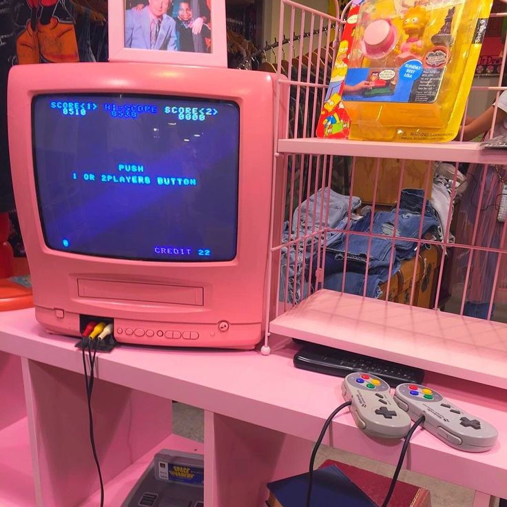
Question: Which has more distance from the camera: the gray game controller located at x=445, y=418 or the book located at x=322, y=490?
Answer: The book

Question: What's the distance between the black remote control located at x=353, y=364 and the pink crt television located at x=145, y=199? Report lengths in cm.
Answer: 36.7 centimetres

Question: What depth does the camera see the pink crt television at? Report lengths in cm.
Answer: 107.0 centimetres

